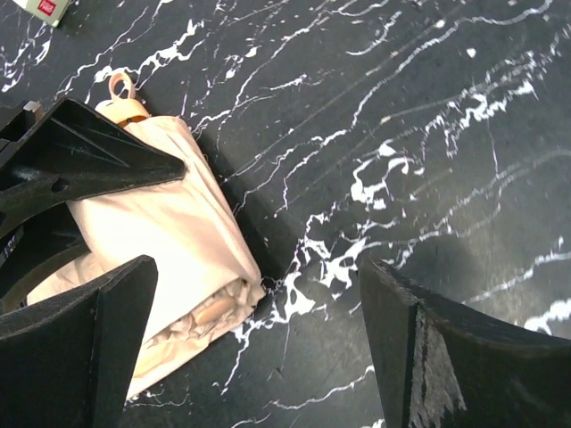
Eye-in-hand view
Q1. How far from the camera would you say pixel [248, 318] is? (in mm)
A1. I'd estimate 267 mm.

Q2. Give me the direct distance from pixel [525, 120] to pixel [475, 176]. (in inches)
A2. Close to 1.5 in.

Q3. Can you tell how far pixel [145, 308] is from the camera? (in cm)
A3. 13.6 cm or so.

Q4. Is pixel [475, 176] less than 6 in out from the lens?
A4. No

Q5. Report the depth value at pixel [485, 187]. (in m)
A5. Roughly 0.222 m from the viewpoint.

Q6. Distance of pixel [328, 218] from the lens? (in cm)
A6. It's 25.3 cm away.

